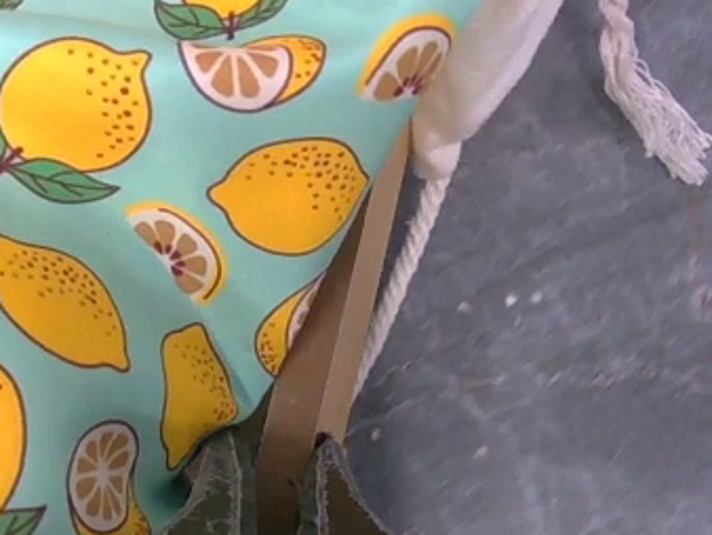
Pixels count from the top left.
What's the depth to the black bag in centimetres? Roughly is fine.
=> Not in this picture
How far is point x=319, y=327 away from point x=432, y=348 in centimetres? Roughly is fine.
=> 8
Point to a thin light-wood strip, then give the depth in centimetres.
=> x=350, y=325, 17 centimetres
